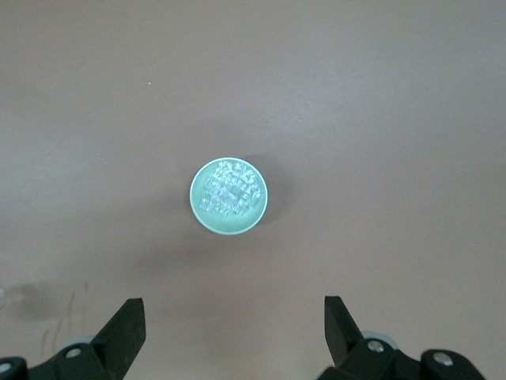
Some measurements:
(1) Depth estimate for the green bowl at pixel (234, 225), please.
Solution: About 22.0 inches
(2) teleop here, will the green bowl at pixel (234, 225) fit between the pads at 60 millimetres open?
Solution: Nope
